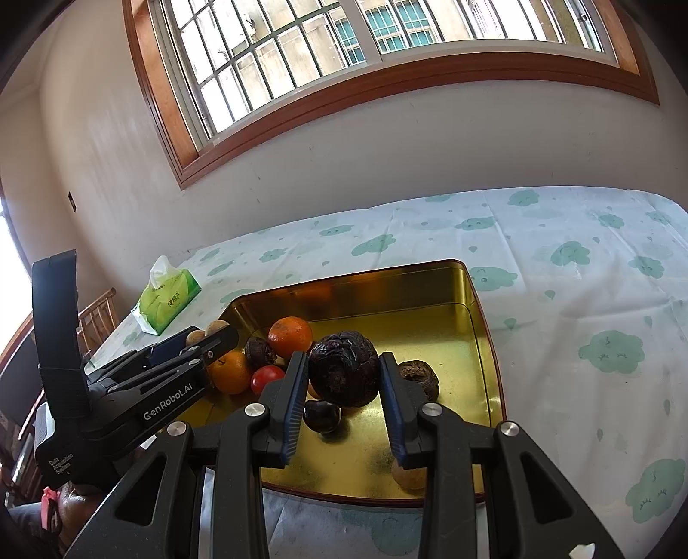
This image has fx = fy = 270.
Input: Give me the range from the camera to point (514, 291).
Output: Roughly 0.213 metres.
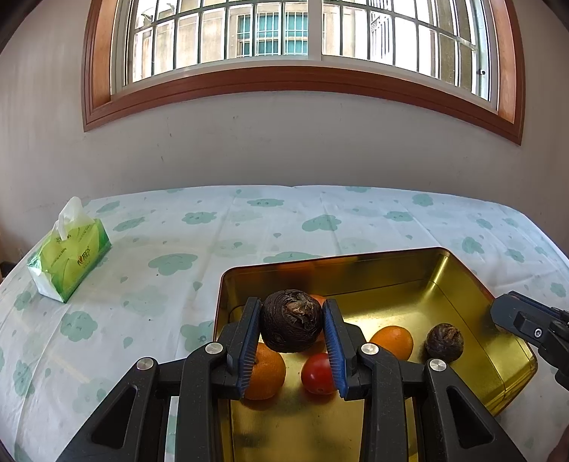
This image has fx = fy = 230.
Input: Give me the range from the camera to point (243, 112).
Output: Roughly 0.535 metres.
